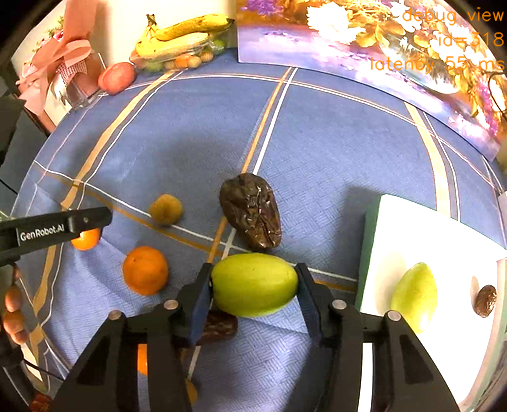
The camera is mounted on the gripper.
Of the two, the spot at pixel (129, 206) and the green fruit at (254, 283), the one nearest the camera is the green fruit at (254, 283).
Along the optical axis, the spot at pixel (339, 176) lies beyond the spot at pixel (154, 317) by 9.1 cm.
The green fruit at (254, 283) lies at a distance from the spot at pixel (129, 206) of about 14.4 cm.
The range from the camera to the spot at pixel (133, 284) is 11.1 cm.
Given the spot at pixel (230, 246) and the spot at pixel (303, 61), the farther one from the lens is the spot at pixel (303, 61).
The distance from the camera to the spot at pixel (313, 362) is 10.3 cm.
